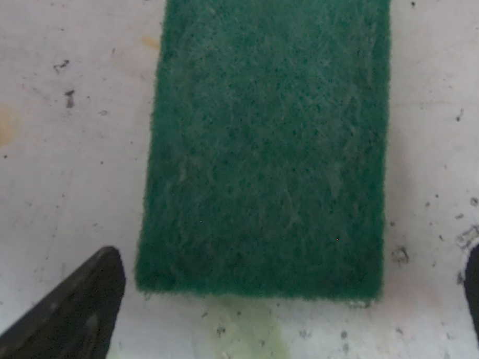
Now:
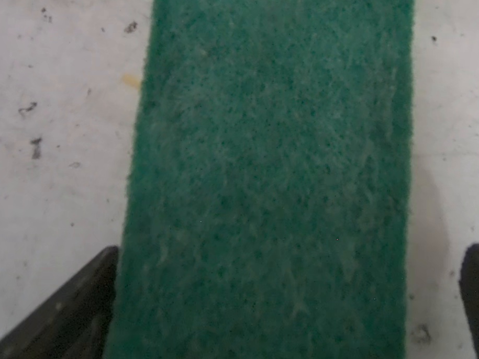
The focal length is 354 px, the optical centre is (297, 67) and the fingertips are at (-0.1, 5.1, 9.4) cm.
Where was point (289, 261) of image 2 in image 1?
[286, 182]
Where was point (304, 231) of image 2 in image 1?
[298, 158]
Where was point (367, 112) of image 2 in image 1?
[351, 60]
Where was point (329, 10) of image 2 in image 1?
out of view
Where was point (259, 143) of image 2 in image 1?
[260, 86]
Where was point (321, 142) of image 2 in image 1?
[312, 85]
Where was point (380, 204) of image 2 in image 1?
[362, 137]
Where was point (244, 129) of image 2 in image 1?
[248, 75]
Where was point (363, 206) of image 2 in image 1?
[347, 138]
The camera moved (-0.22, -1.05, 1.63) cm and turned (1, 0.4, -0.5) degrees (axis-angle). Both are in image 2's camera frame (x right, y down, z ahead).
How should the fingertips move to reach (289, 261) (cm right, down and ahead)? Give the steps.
Same point in image 1: (286, 182)
Lens distortion: small
Corrected for the turn = (286, 182) rotated by (-1, -0.4, 0.5) degrees = (282, 189)
Parallax in y = 189 − 261 = -72 px
Pixels from centre = 189 − 67 = 122 px
Depth = (focal length × move down − pixels from centre × move ahead) / parallax = (354 × (-1.05) − 122 × 1.63) / (-72) = (-371.7 − 198.86) / (-72) = -570.56 / (-72) = 7.9 cm
Right of the camera ≈ -0.2 cm
Down from the camera ≈ 4.1 cm
Offset = (right, down, depth) − fingertips = (-0.2, 4.1, 7.9) − (-0.1, 5.1, 9.4) = (-0.1, -1.0, -1.5) cm
Is that point where the fingertips would close? maybe
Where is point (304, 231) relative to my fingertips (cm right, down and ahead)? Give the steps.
Same point in image 1: (298, 158)
Lens distortion: small
Corrected for the turn = (298, 158) rotated by (-1, -0.4, 0.5) degrees = (295, 165)
Parallax in y = 165 − 231 = -66 px
Pixels from centre = 165 − 67 = 98 px
Depth = (focal length × move down − pixels from centre × move ahead) / parallax = (354 × (-1.05) − 98 × 1.63) / (-66) = (-371.7 − 159.74) / (-66) = -531.44 / (-66) = 8.1 cm
Right of the camera ≈ 0.2 cm
Down from the camera ≈ 3.5 cm
Offset = (right, down, depth) − fingertips = (0.2, 3.5, 8.1) − (-0.1, 5.1, 9.4) = (0.3, -1.6, -1.3) cm
Is that point where the fingertips would close? no
